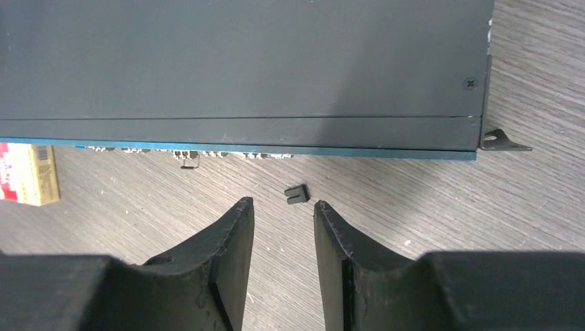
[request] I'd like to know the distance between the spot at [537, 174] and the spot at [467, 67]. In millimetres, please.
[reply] 83
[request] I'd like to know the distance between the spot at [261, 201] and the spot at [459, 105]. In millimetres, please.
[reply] 147
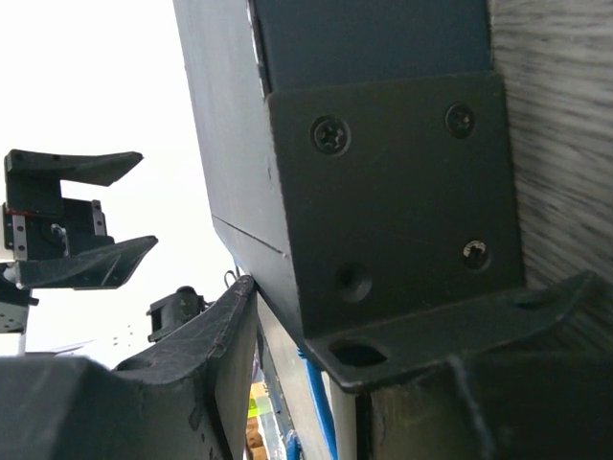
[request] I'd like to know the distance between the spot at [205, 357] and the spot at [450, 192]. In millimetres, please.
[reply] 52
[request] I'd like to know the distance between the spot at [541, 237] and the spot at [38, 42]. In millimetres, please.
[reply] 813
